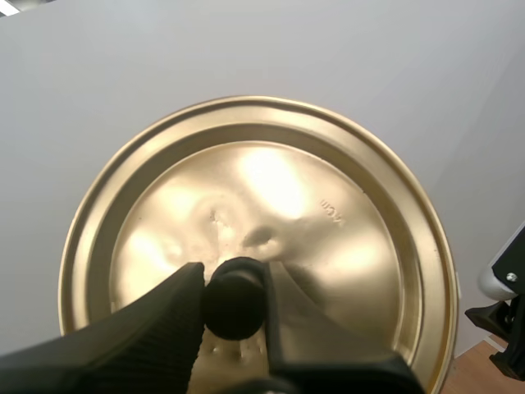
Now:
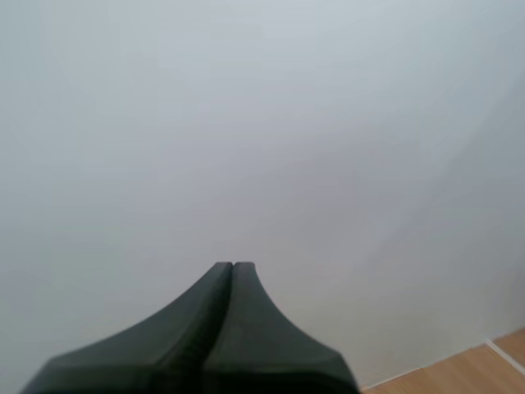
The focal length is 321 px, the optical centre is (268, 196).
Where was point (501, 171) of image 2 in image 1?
[473, 199]
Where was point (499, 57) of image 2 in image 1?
[452, 105]
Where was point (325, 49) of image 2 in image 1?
hidden
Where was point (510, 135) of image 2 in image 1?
[475, 167]
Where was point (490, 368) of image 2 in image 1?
[495, 371]
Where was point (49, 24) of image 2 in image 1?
[43, 183]
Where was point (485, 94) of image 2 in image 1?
[446, 139]
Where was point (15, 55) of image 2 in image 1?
[16, 218]
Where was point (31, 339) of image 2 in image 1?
out of view
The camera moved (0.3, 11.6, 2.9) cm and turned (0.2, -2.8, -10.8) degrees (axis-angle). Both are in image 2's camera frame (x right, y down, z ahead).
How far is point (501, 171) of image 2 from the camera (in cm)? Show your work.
In image 1: (473, 199)
Lens distortion: small
With the camera's turn undone = (473, 199) rotated by (-0.2, 2.8, 10.8) degrees = (491, 241)
Shift in y = 241 − 171 = 70 px
Pixels from centre = 241 − 196 = 45 px
Depth = (focal length × move down − pixels from centre × move ahead) / shift = (321 × 11.6 − 45 × 2.9) / 70 = (3723.6 − 130.5) / 70 = 3593.1 / 70 = 51.3 cm
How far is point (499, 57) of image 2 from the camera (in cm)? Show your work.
In image 1: (452, 105)
Lens distortion: small
With the camera's turn undone = (452, 105) rotated by (-0.2, 2.8, 10.8) degrees = (488, 142)
Shift in y = 142 − 57 = 85 px
Pixels from centre = 142 − 196 = -54 px
Depth = (focal length × move down − pixels from centre × move ahead) / shift = (321 × 11.6 − (-54) × 2.9) / 85 = (3723.6 − (-156.6)) / 85 = 3880.2 / 85 = 45.6 cm
